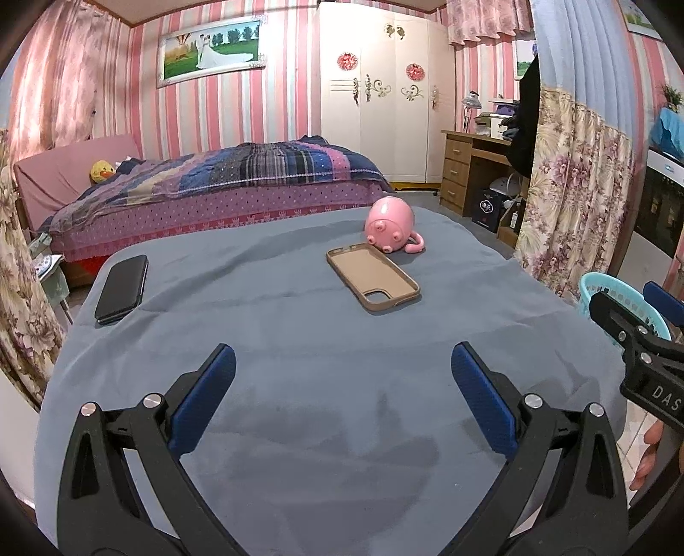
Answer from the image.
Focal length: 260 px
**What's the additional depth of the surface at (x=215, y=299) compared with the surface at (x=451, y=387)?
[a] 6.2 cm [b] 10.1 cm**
b

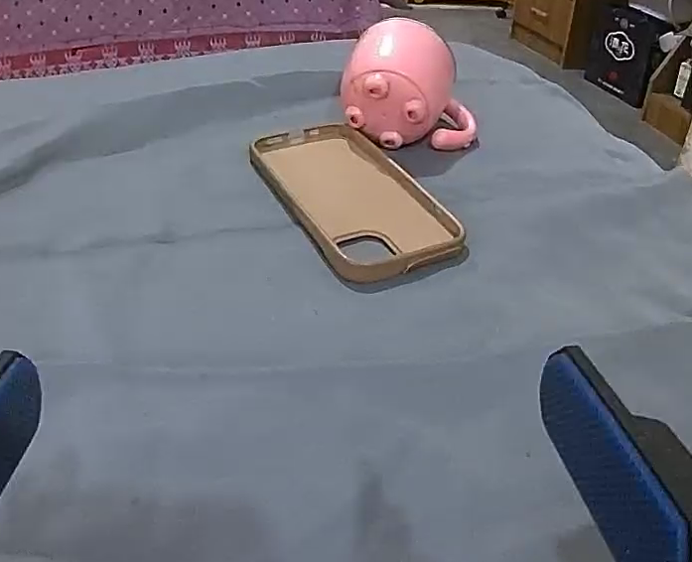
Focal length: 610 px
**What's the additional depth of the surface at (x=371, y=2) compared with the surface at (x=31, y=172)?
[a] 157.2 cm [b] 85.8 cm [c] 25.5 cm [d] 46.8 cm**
b

